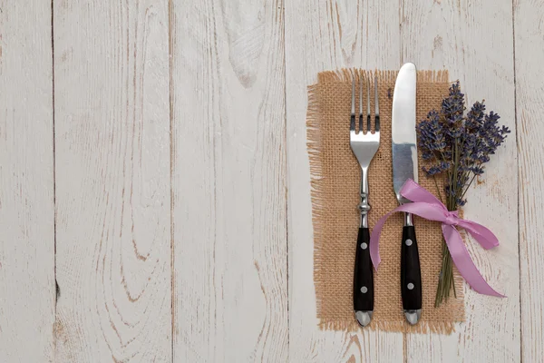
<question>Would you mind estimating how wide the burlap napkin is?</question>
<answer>Something like 10.6 centimetres.</answer>
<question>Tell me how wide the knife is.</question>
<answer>Probably around 1.9 centimetres.</answer>
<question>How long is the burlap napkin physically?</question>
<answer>I'd put the burlap napkin at 22.4 centimetres.</answer>
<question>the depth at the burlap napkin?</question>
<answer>Somewhere near 65.7 centimetres.</answer>
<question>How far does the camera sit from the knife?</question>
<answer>Its depth is about 64.9 centimetres.</answer>
